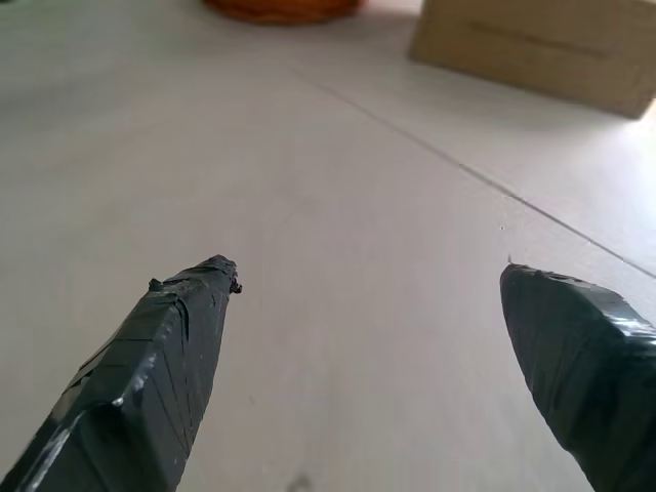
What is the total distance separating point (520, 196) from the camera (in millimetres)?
273

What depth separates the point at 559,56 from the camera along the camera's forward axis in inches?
12.67

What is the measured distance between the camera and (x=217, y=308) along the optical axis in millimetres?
90

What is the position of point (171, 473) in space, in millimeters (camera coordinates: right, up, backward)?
(-25, -37, -65)

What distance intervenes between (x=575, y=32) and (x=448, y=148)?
133 millimetres

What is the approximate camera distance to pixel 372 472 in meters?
0.138

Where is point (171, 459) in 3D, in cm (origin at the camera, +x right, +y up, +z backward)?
(-2.5, -3.5, -6.5)

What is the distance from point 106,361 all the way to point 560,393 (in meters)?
0.079

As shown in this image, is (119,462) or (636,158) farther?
(636,158)

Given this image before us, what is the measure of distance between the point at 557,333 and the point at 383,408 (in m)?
0.095

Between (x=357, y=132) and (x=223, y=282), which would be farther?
(x=357, y=132)

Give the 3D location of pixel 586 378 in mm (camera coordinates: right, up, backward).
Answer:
(45, -22, -67)

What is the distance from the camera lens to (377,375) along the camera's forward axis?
0.168 metres

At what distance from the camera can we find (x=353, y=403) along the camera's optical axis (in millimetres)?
158

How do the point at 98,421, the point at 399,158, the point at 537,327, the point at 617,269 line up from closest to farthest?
the point at 98,421, the point at 537,327, the point at 617,269, the point at 399,158

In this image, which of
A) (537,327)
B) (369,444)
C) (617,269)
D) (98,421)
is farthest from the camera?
(617,269)

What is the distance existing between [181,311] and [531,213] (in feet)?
0.826

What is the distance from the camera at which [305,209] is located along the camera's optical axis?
0.250 m

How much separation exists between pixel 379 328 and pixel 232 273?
0.352 feet

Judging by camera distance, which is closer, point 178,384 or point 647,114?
point 178,384

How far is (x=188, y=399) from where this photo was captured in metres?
0.072

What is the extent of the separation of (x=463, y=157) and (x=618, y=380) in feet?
0.855

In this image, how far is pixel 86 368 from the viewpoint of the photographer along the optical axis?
59 mm
